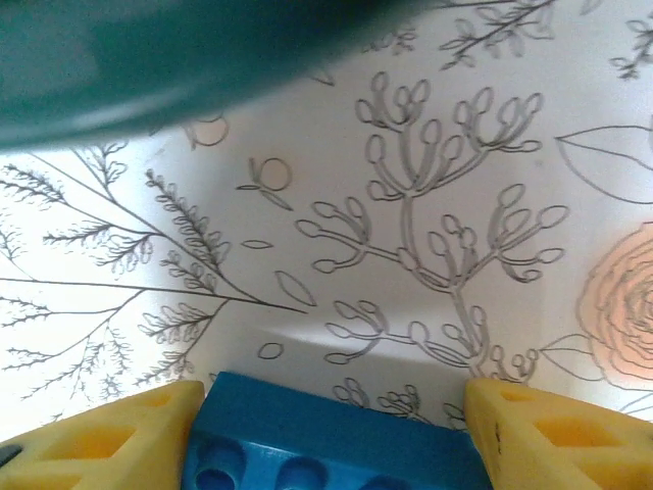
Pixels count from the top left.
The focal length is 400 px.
depth of the teal tub at (153, 62):
77 millimetres.
point (573, 51) depth value:
73 millimetres.
camera range to point (602, 253):
83 millimetres.
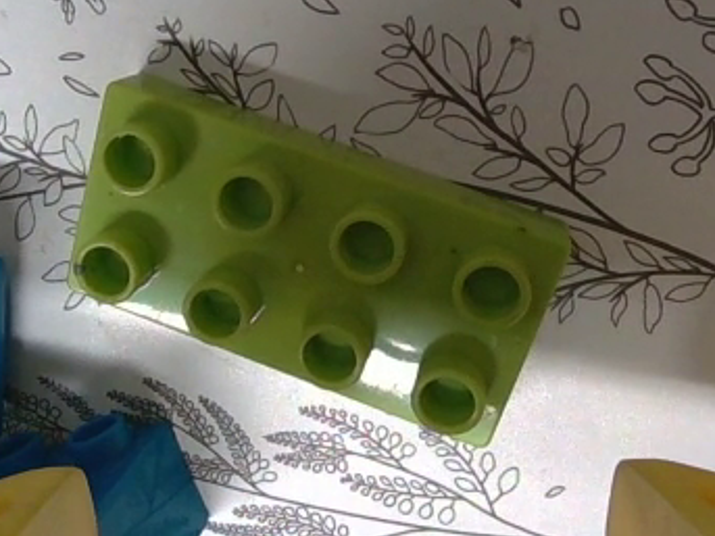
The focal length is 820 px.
depth of point (463, 495):
127 millimetres.
point (353, 169) depth value:
101 millimetres.
camera range to point (180, 265):
111 millimetres.
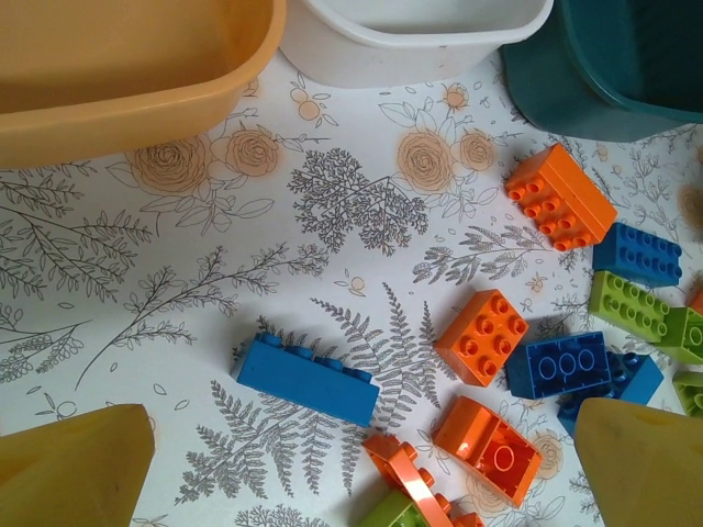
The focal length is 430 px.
depth of the blue lego at (309, 379):
189 millimetres.
point (670, 208) depth value:
349 millimetres.
camera range to point (581, 82):
246 millimetres.
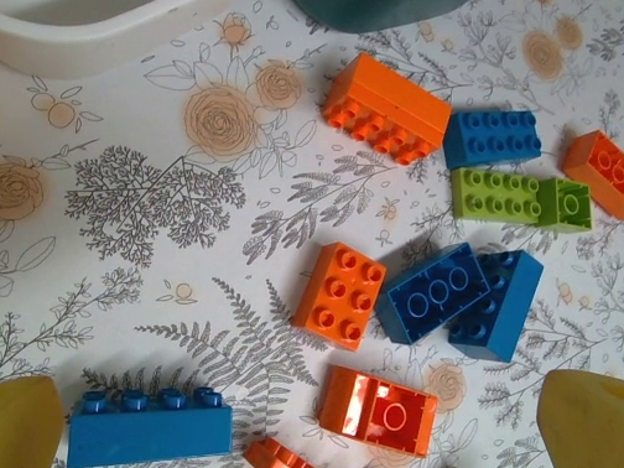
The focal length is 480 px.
depth of the long blue brick at (147, 426):
191 millimetres.
the white tub at (76, 14) depth value:
228 millimetres.
camera range to point (500, 52):
348 millimetres.
